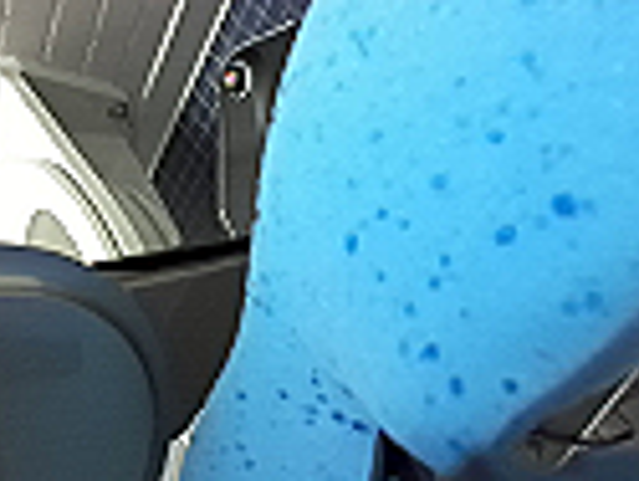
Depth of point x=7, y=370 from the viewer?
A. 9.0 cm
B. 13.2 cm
B
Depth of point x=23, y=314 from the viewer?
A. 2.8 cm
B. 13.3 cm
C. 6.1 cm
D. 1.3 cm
B
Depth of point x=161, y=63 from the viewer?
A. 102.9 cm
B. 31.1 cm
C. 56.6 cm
A
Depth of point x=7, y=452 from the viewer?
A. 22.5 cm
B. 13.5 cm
B
